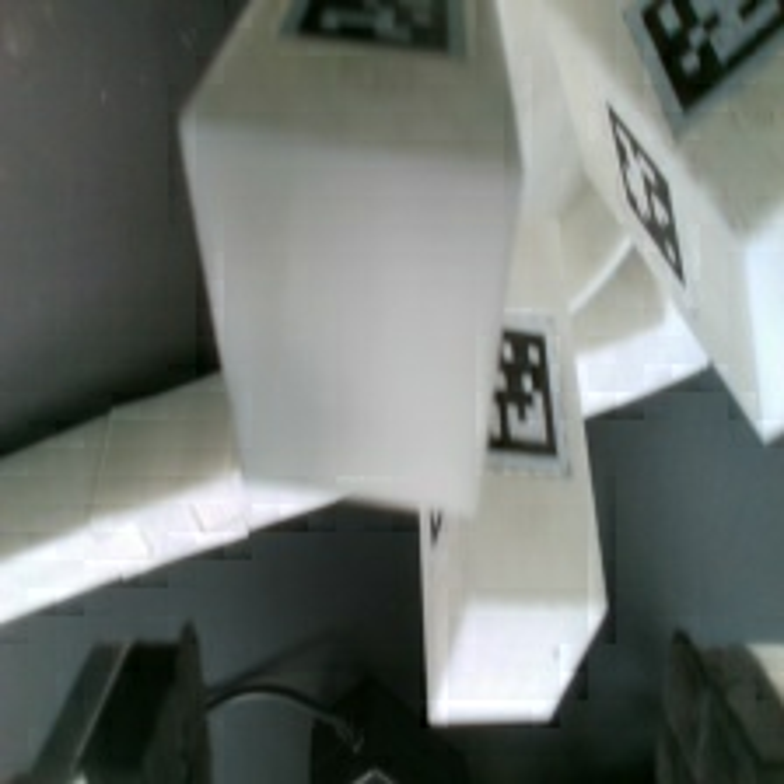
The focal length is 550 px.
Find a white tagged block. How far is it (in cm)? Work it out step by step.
Position in the image: (355, 176)
Opposite edges: (204, 255), (509, 255)
Apparent span = 509 - 204 = 305 px
Physical span ≈ 3.3 cm
Distance from the camera = focal length · physical span / apparent span = 550 · 3.3 / 305 = 6.0 cm
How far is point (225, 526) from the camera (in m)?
0.201
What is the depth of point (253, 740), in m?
0.350
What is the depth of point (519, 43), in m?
0.158
